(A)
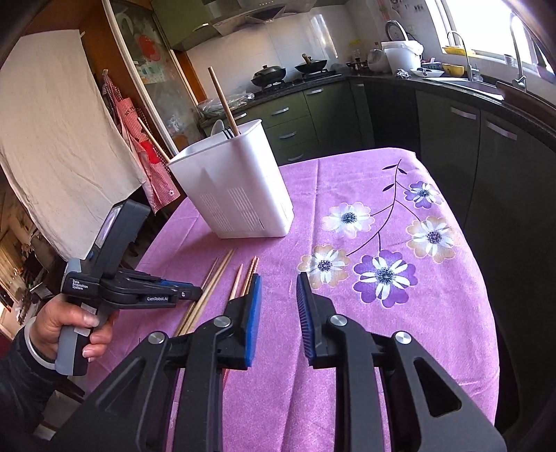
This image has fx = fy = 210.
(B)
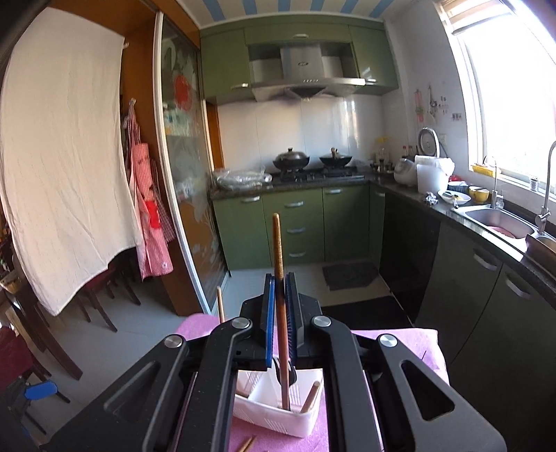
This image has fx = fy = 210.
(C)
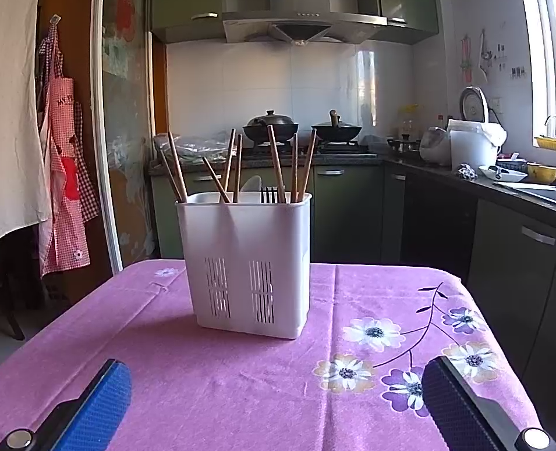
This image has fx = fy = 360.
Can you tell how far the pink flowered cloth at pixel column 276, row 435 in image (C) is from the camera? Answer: 10.0 inches
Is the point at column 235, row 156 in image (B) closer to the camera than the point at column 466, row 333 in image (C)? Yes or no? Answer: no
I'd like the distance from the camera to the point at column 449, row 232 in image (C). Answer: 49.6 inches
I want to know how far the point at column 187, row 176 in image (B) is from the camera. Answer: 50.9 inches
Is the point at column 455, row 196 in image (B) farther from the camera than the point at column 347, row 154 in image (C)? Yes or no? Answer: no
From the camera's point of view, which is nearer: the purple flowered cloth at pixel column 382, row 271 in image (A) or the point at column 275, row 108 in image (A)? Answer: the purple flowered cloth at pixel column 382, row 271 in image (A)
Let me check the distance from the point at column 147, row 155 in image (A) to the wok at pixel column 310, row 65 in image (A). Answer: 57.4 inches
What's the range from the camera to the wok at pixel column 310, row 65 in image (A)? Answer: 55.2 inches
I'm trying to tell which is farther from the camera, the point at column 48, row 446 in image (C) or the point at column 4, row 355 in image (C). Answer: the point at column 4, row 355 in image (C)
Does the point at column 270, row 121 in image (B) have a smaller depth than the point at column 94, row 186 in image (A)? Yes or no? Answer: no
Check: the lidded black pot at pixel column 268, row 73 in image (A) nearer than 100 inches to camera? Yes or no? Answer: yes
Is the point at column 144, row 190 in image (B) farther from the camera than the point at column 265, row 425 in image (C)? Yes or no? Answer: yes
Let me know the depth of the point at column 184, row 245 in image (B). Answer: 45.5 inches
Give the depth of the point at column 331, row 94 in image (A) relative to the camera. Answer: 56.0 inches
